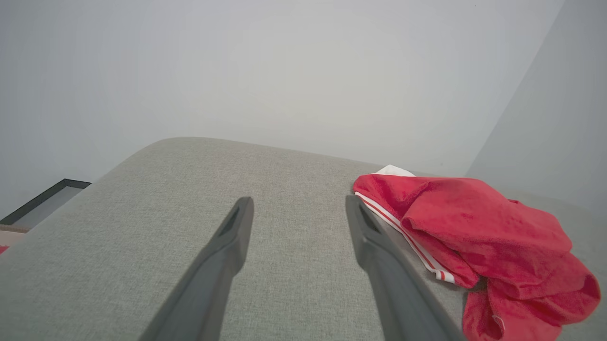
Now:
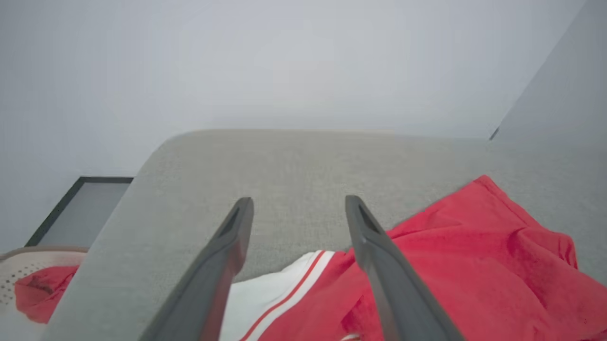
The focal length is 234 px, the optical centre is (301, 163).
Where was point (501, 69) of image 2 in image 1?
[459, 110]
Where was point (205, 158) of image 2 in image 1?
[188, 150]
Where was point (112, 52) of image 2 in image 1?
[122, 64]
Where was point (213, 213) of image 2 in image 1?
[186, 186]
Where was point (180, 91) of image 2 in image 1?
[176, 105]
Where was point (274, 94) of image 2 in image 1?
[262, 116]
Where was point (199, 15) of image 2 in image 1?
[204, 42]
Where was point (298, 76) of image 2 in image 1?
[284, 101]
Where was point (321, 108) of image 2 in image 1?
[303, 133]
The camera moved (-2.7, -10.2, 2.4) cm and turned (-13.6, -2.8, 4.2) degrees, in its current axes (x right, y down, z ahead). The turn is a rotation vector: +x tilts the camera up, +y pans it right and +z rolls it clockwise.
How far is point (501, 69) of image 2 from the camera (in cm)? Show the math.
In image 1: (459, 110)
Lens distortion: too large to triangulate
Depth ≈ 55.4 cm
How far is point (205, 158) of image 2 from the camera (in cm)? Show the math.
In image 1: (188, 150)
Lens distortion: small
With the camera's turn undone = (188, 150) rotated by (13.6, 2.8, -4.2) degrees = (195, 102)
Parallax in y = 102 − 158 = -56 px
Pixels from centre = 102 − 163 = -61 px
Depth = (focal length × move down − pixels from centre × move ahead) / parallax = (234 × (-10.2) − (-61) × 2.4) / (-56) = (-2386.8 − (-146.4)) / (-56) = -2240.4 / (-56) = 40.0 cm
